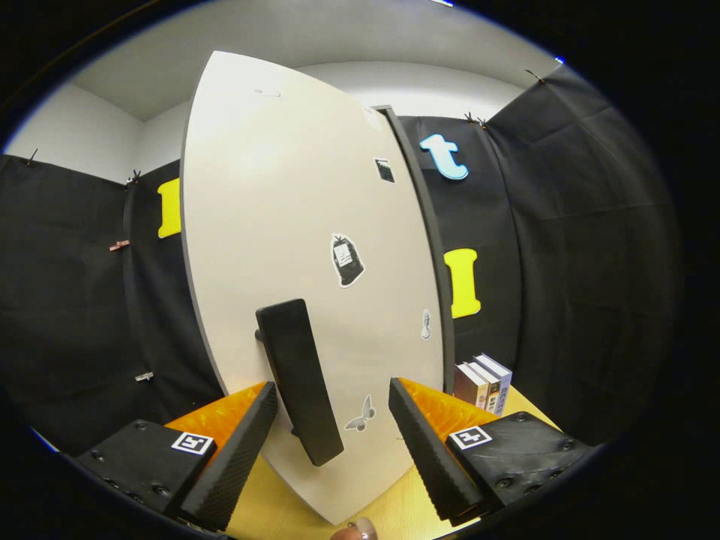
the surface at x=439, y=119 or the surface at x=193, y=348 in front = surface at x=193, y=348
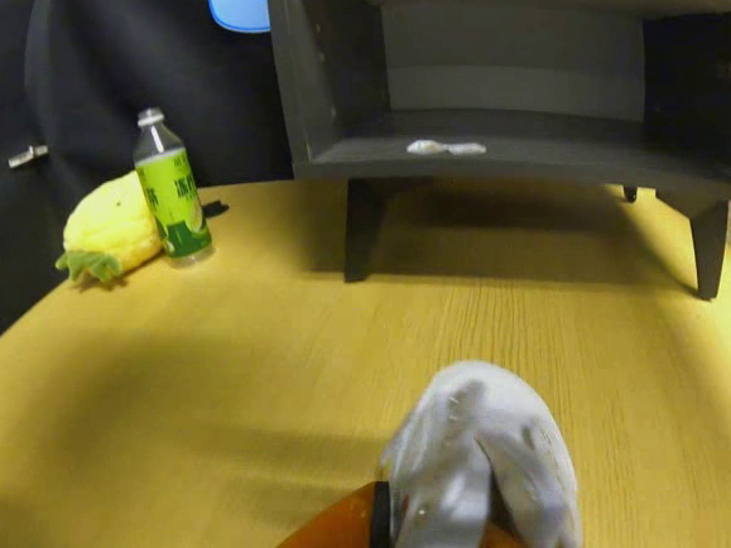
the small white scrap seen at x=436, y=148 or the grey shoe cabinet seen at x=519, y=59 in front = small white scrap
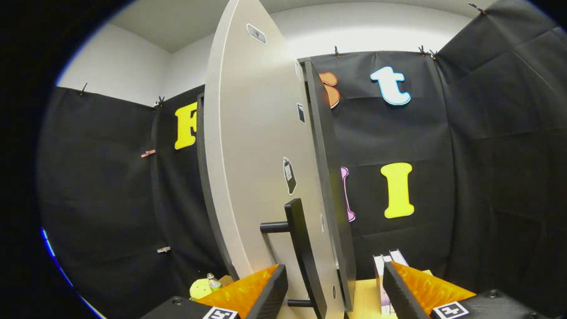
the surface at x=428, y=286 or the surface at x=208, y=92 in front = surface at x=428, y=286
